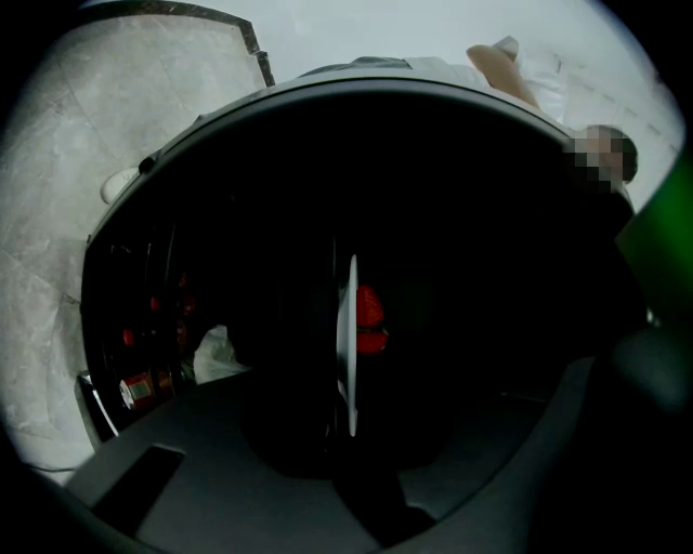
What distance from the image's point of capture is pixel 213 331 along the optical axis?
0.768 ft

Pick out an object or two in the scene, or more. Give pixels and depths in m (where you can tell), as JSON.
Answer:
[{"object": "red food", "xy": [369, 320]}, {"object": "plate", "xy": [349, 335]}, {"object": "white bag", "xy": [218, 352], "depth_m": 0.219}]
